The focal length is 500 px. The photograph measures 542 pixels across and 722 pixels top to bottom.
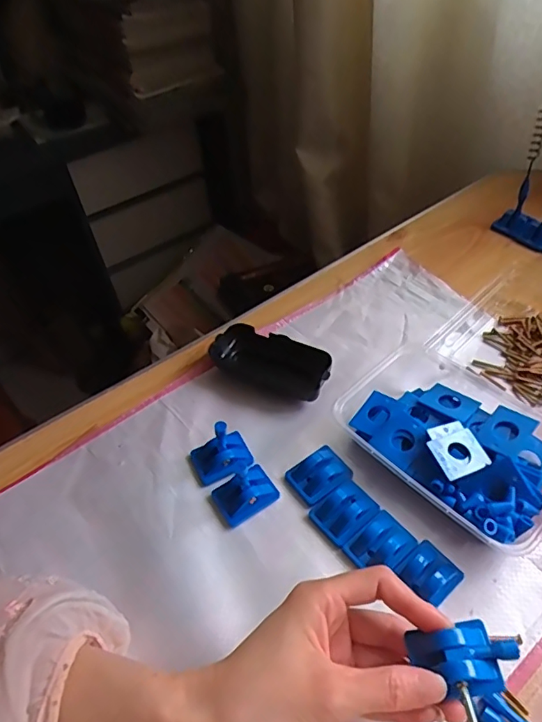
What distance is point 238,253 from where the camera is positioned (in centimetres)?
135.2

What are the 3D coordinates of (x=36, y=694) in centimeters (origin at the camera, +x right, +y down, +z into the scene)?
(-11.8, 16.7, 25.1)

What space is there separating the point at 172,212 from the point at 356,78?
608mm

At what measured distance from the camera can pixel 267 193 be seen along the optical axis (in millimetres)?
1231

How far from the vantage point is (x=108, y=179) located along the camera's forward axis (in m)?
1.08

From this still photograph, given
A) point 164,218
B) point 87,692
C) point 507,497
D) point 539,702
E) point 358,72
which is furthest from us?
point 164,218

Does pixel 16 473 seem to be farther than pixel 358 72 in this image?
No

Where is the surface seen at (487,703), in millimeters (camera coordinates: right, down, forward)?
(124, 196, 286)

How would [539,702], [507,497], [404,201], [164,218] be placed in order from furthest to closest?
[164,218]
[404,201]
[507,497]
[539,702]

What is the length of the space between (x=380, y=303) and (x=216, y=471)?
260mm

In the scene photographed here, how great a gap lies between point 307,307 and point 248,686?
1.214 feet

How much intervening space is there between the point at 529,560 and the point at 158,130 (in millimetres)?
1059

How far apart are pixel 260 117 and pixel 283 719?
119.6 centimetres

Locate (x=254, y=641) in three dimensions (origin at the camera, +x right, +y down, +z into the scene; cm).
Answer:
(-0.9, 15.0, 26.8)

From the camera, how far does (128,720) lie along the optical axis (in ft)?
0.81

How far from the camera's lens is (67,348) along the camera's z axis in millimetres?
1462

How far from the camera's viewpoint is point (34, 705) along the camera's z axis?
0.820ft

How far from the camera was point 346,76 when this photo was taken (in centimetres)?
83.3

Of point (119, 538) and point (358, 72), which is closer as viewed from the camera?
point (119, 538)

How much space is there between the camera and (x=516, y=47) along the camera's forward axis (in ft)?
2.07

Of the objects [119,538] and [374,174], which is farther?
[374,174]

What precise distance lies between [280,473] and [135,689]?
18.4 cm

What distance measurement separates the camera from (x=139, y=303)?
4.097 ft
